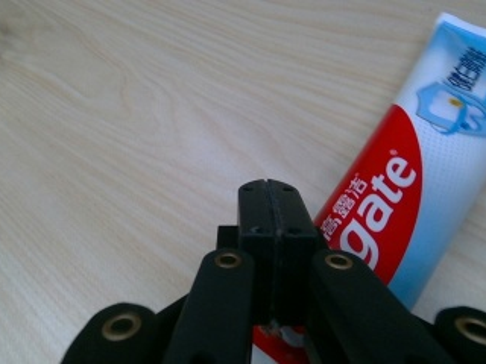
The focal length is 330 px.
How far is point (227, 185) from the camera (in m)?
0.152
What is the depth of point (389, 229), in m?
0.115
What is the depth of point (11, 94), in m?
0.207
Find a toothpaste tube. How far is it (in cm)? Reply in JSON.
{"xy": [389, 217], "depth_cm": 11.7}
